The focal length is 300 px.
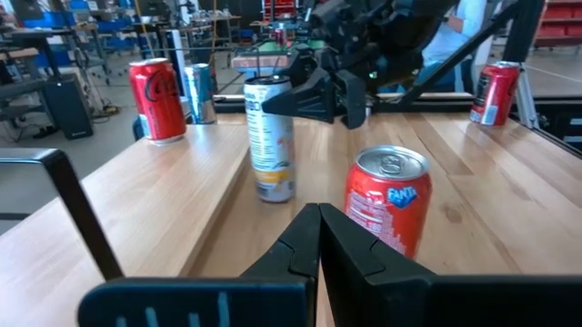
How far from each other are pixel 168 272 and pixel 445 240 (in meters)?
0.278

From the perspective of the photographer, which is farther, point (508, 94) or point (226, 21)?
point (226, 21)

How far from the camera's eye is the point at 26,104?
336.4 centimetres

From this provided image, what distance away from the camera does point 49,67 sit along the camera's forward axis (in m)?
3.302

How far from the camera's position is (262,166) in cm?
37.1

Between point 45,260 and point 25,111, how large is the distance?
401.2cm

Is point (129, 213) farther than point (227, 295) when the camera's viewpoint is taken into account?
Yes

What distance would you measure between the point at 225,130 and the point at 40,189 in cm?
240.4

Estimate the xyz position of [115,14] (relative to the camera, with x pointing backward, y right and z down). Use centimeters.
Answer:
(-395.6, -240.1, -207.3)

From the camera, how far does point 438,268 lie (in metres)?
0.285

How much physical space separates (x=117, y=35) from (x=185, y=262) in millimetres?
5038

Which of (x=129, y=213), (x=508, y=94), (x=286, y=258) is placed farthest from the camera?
(x=508, y=94)

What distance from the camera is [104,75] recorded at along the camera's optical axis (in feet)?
14.328

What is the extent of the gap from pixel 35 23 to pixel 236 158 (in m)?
4.423

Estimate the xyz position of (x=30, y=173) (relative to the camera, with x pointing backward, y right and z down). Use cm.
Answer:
(-238.1, -214.3, 5.9)

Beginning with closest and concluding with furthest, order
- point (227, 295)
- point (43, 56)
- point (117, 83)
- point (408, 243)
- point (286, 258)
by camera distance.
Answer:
point (227, 295)
point (286, 258)
point (408, 243)
point (43, 56)
point (117, 83)

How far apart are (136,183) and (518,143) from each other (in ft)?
2.089

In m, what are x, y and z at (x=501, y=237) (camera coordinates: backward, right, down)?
(-0.320, 0.228, 0.078)

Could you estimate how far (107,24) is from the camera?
3989 mm

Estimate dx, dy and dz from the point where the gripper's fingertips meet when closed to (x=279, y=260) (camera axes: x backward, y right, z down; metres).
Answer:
(0.045, -0.013, 0.001)

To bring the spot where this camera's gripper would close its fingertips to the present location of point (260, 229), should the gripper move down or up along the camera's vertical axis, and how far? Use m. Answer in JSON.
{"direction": "down", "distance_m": 0.055}

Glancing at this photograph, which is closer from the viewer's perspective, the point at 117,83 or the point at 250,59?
the point at 250,59

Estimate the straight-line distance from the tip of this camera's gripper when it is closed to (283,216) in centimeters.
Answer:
26.3

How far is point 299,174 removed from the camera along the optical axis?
0.463 meters

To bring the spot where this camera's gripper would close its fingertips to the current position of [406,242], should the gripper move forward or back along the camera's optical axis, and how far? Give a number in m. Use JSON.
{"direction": "forward", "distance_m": 0.112}

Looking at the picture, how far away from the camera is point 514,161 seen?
1.561 feet

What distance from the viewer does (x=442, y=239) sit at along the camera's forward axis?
320 millimetres
